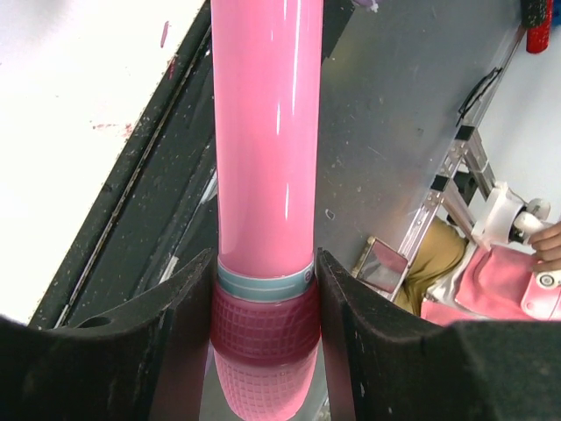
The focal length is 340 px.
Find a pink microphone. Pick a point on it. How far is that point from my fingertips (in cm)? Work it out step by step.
Where the fingertips would meet: pixel (268, 258), depth ≈ 14.9 cm
Pink microphone: pixel (266, 39), depth ≈ 9.1 cm
Ahead = object depth − fingertip depth = 9.1 − 14.9 = -5.8 cm
Right of the fingertips ≈ 0.2 cm
Down from the fingertips ≈ -6.5 cm
Straight-line distance = √(ahead² + right² + down²) = √((-5.8)² + 0.2² + (-6.5)²) = 8.7 cm
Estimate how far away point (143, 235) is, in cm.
30.5
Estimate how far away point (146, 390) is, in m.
0.07
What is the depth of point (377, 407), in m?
0.06
